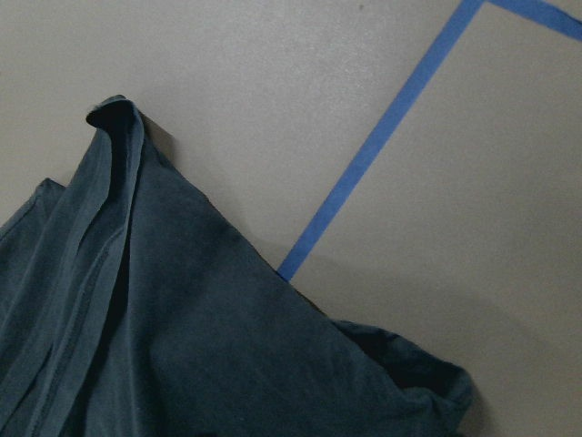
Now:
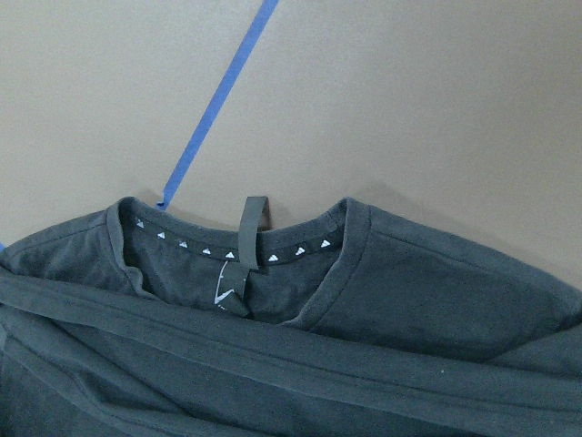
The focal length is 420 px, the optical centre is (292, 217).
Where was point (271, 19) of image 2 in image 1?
[370, 169]
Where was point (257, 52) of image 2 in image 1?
[349, 209]
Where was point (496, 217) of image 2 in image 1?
out of view
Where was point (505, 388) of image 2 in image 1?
out of view
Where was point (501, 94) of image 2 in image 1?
out of view
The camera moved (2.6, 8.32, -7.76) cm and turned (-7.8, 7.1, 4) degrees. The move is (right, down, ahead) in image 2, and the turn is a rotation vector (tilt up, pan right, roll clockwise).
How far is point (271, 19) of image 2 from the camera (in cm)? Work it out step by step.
Match in image 1: (370, 169)
Lens distortion: small
With the camera's turn undone = (370, 169) rotated by (7.8, -7.1, -4) degrees = (313, 107)
Disparity in y = 107 - 19 = 88 px
Pixels from centre = 107 - 217 = -110 px
Depth = (focal length × move down - pixels from centre × move ahead) / disparity = (420 × 8.32 - (-110) × (-7.76)) / 88 = (3494.4 - 853.6) / 88 = 2640.8 / 88 = 30.0 cm
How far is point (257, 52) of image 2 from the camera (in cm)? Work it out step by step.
Match in image 1: (349, 209)
Lens distortion: small
With the camera's turn undone = (349, 209) rotated by (7.8, -7.1, -4) degrees = (294, 149)
Disparity in y = 149 - 52 = 97 px
Pixels from centre = 149 - 217 = -68 px
Depth = (focal length × move down - pixels from centre × move ahead) / disparity = (420 × 8.32 - (-68) × (-7.76)) / 97 = (3494.4 - 527.68) / 97 = 2966.72 / 97 = 30.6 cm
